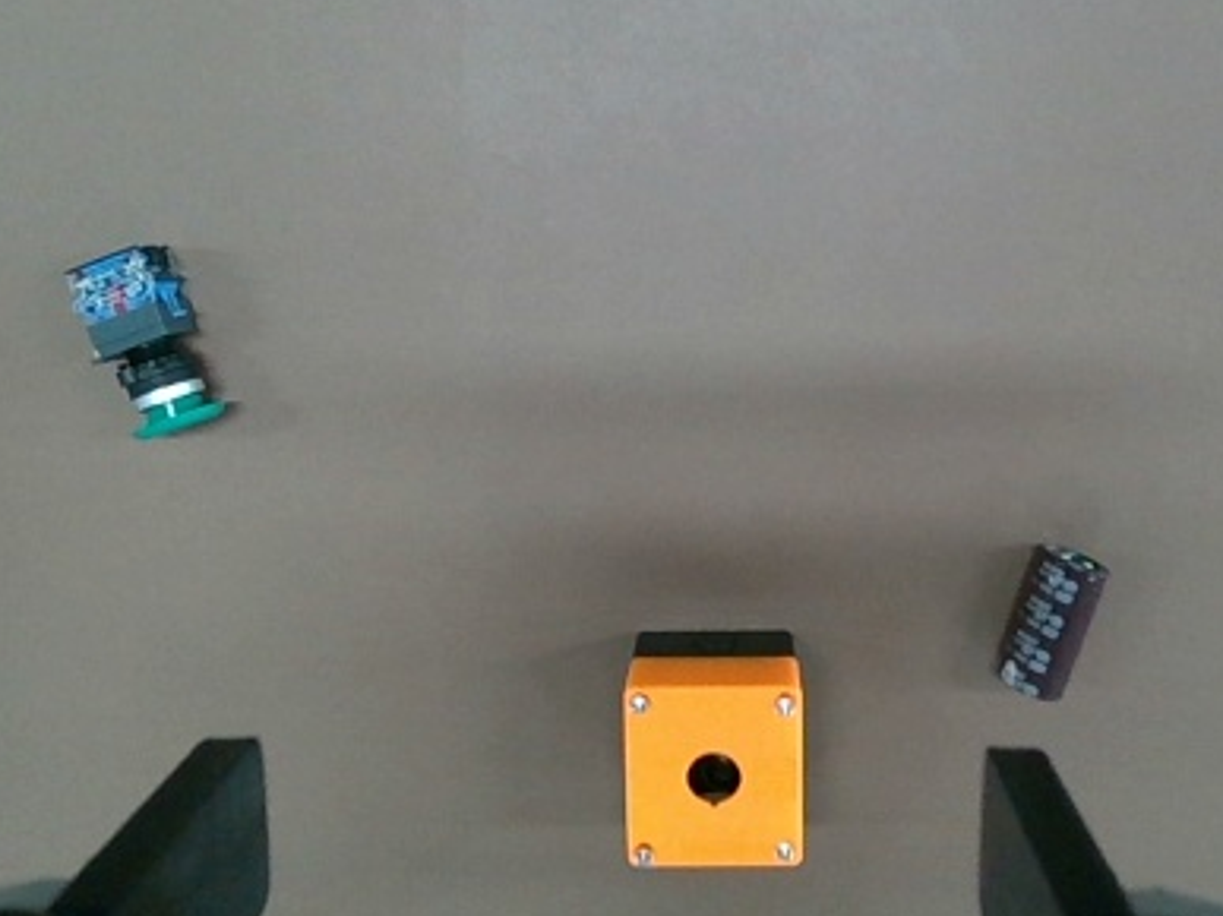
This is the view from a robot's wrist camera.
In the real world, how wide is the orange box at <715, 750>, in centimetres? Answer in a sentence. The real-world width of the orange box at <715, 750> is close to 7.5 cm.
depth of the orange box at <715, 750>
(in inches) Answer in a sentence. The orange box at <715, 750> lies at roughly 19.6 in from the camera.
